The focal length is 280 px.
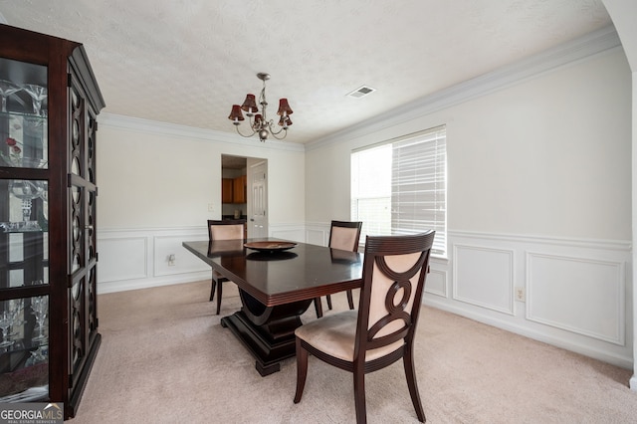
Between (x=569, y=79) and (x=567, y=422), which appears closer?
(x=567, y=422)

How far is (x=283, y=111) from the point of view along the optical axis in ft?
7.54

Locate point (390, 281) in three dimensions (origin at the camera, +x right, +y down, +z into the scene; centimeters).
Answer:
(33, 32, 130)

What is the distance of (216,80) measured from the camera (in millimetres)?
2764

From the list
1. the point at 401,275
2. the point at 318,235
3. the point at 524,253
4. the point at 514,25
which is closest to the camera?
the point at 401,275

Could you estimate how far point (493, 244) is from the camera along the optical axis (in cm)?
271

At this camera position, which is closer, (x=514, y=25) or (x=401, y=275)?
(x=401, y=275)

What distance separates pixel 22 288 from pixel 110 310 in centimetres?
208

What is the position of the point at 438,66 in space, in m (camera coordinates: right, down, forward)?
(1.08, -1.31, 2.52)

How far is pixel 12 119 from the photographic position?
4.65 ft

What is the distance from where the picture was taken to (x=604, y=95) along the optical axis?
2.06 meters

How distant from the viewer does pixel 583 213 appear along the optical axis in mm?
2154

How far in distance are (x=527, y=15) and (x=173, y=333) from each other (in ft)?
12.0

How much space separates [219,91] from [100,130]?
202cm

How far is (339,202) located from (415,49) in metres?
2.69

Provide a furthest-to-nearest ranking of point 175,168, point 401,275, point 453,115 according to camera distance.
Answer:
point 175,168 > point 453,115 > point 401,275

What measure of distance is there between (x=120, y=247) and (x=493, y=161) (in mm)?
4681

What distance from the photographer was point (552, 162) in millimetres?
2301

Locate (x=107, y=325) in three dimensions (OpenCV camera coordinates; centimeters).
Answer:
(-201, 109, 268)

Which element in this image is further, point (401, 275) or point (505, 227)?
point (505, 227)

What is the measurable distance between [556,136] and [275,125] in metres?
3.31

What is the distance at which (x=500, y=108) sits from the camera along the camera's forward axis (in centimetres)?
265

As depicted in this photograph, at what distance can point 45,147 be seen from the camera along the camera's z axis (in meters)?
1.40
